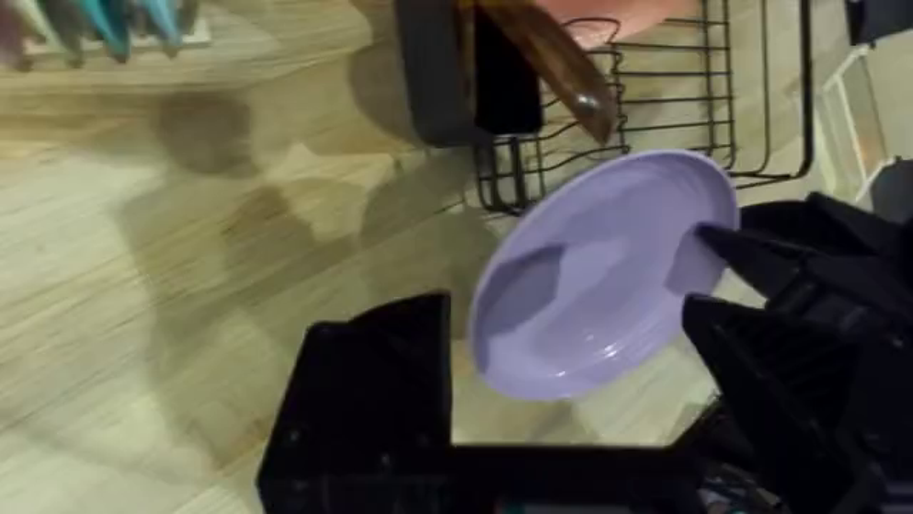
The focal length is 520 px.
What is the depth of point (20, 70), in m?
0.29
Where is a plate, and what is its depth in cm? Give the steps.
Pixel: (598, 270)
Edge pixels: (476, 368), (727, 179)
Size in the image = sqrt((727 - 476)^2 + (368 - 179)^2) = 314 px
True size: about 17.3 cm
Depth = focal length * true size / size in the image = 520 * 17.3 / 314 = 28.6 cm
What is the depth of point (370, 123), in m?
0.40
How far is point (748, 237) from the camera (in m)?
0.29
